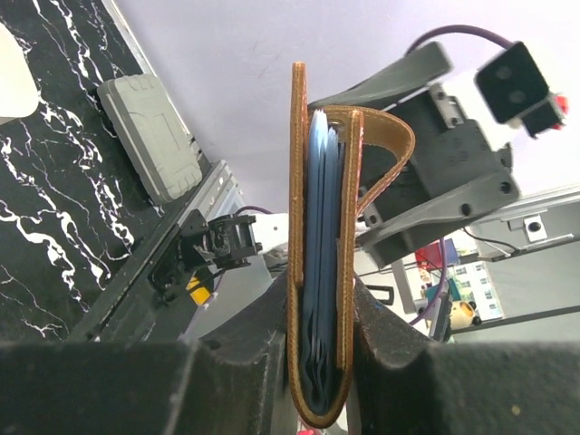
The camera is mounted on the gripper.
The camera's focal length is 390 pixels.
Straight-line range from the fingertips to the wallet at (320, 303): 6 cm.
